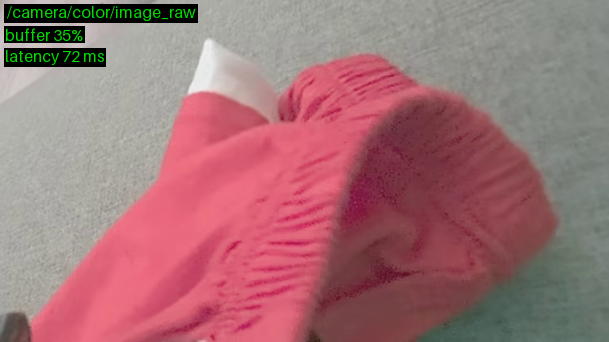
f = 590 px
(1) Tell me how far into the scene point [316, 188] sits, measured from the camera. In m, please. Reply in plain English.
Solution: Point [316, 188] sits 0.107 m from the camera.
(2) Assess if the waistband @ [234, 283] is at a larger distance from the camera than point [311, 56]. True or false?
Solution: False
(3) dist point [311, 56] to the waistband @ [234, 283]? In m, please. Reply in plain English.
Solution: Point [311, 56] and the waistband @ [234, 283] are 0.137 m apart.
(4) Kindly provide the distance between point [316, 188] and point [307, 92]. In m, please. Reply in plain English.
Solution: The direct distance between point [316, 188] and point [307, 92] works out to 0.049 m.
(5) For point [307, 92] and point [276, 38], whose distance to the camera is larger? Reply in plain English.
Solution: Of point [307, 92] and point [276, 38], the one farther from the camera is point [276, 38].
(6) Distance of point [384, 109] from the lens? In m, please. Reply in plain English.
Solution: The camera sees point [384, 109] at a depth of 0.116 m.
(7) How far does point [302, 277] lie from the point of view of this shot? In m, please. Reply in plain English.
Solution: The depth of point [302, 277] is 0.096 m.
